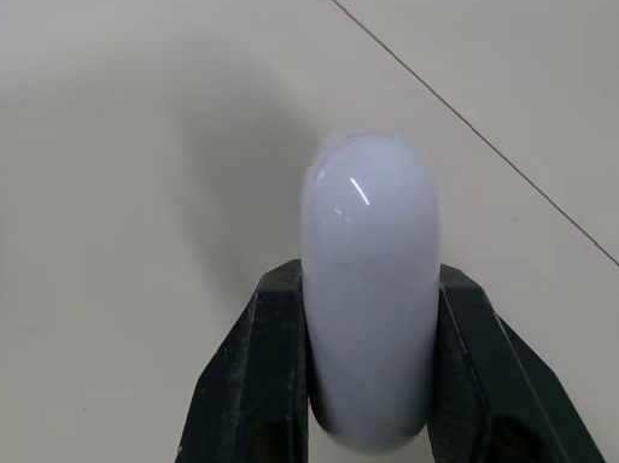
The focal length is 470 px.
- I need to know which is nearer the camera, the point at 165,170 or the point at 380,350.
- the point at 380,350
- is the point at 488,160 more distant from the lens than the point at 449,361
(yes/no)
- yes
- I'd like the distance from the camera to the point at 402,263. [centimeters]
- about 6.6 centimetres
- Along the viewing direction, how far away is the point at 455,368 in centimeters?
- about 6.5 centimetres
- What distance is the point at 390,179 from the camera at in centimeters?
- about 6.7 centimetres
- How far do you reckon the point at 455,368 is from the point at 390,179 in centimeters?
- about 2.8 centimetres
